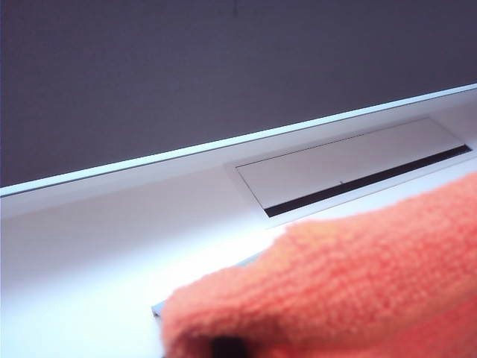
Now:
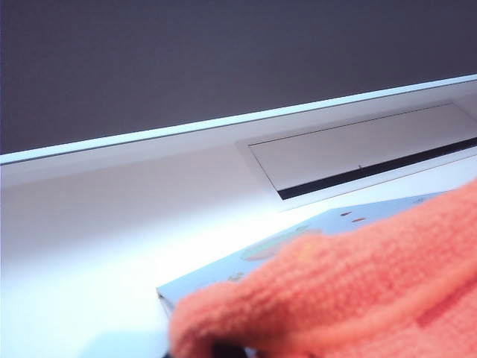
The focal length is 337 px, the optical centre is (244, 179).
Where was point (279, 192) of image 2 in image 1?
[265, 210]
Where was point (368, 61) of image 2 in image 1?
[345, 83]
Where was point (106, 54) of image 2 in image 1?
[99, 91]
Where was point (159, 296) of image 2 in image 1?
[155, 315]
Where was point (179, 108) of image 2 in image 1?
[170, 135]
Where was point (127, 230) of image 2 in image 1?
[122, 252]
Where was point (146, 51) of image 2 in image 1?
[136, 86]
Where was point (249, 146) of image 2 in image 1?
[236, 168]
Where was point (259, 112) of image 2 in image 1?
[248, 135]
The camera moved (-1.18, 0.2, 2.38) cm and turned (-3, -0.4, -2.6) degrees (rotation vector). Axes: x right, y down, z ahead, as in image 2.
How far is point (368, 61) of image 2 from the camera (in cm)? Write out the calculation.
Match in image 1: (345, 83)
Lens distortion: small
With the camera's turn undone = (345, 83) rotated by (3, 0.4, 2.6) degrees = (354, 68)
Shift in x = 354 − 368 = -14 px
Pixels from centre = 354 − 244 = 110 px
Depth = (focal length × move right − pixels from centre × move ahead) / shift = (337 × (-1.18) − 110 × 2.38) / (-14) = (-397.66 − 261.8) / (-14) = -659.46 / (-14) = 47.1 cm
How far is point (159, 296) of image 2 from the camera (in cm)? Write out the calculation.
Match in image 1: (155, 315)
Lens distortion: small
With the camera's turn undone = (155, 315) rotated by (3, 0.4, 2.6) degrees = (154, 291)
Shift in x = 154 − 159 = -5 px, too small to triangulate
Estimated depth ≈ 28.5 cm
